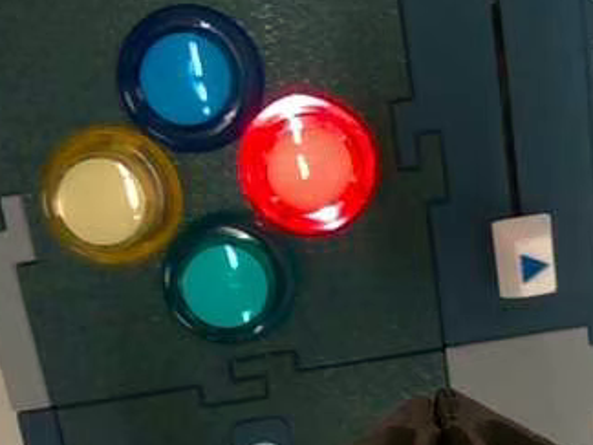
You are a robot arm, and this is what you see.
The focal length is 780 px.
<question>Give me the range from the camera to the spot at <242, 343>. Answer in inches. Round it. Tell me briefly.</question>
<answer>8 inches, roughly.</answer>
<question>Estimate how far from the lens the spot at <522, 0> is. Answer in inches. Round it. Tell me briefly.</question>
<answer>7 inches, roughly.</answer>
<question>I'd like the distance from the camera to the spot at <414, 282>. Answer in inches. Round it. Tell me briefly.</question>
<answer>8 inches.</answer>
